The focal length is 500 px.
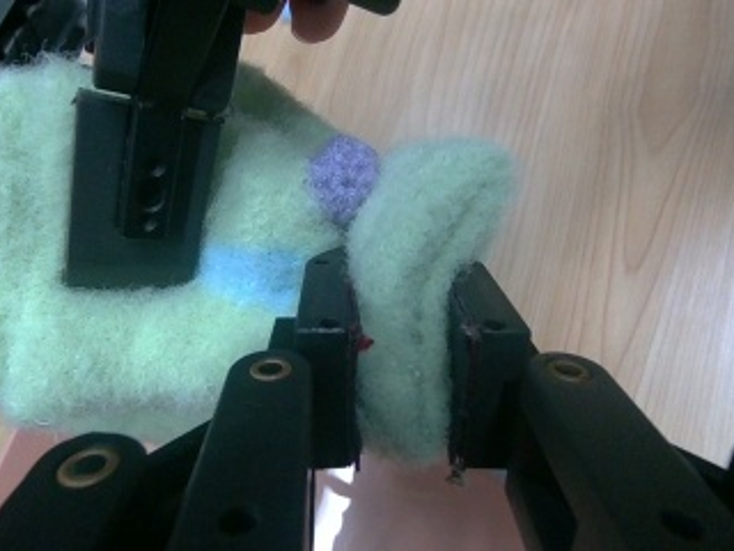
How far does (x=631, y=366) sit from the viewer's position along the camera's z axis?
8.04 inches

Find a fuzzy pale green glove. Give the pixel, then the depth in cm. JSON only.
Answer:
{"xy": [145, 311], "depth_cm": 9.9}

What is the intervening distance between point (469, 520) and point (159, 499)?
17.2 cm

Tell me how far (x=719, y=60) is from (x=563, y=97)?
6.7 centimetres

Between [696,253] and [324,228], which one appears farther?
[696,253]

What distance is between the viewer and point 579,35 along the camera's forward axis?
26.6 cm

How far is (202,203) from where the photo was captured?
0.08m

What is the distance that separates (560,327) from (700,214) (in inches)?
2.93

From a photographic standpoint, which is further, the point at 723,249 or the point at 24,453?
the point at 24,453

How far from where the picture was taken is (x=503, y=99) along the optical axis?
10.58 inches

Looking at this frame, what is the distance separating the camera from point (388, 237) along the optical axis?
0.09 metres

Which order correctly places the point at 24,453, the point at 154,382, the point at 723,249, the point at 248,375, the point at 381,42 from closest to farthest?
1. the point at 248,375
2. the point at 154,382
3. the point at 723,249
4. the point at 24,453
5. the point at 381,42

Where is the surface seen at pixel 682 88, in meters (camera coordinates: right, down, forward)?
(0.146, -0.087, 0.237)

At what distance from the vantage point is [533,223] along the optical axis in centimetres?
23.9

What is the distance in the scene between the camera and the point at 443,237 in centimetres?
8.9

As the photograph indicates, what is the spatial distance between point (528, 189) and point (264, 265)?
0.609 ft

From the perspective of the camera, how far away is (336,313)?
0.08m

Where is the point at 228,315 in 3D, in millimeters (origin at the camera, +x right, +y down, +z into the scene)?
(-26, 7, 92)
